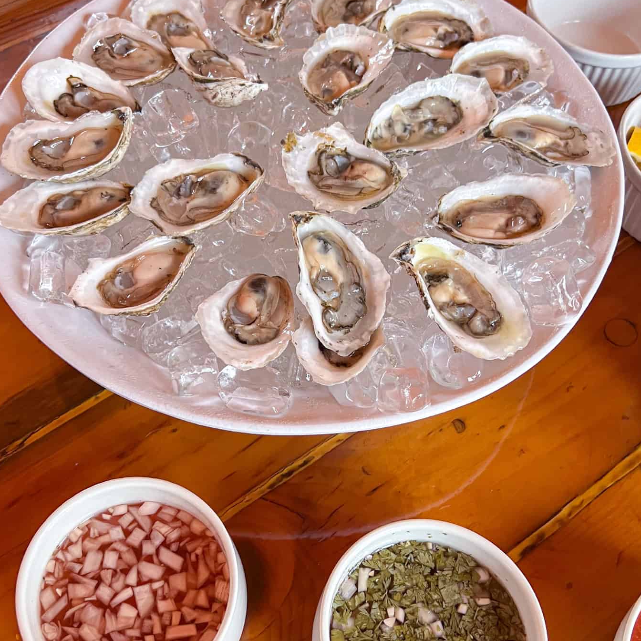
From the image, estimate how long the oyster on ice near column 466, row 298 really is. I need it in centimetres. 6.9
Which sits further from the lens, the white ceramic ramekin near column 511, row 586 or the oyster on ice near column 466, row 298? oyster on ice
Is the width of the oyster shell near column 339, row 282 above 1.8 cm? Yes
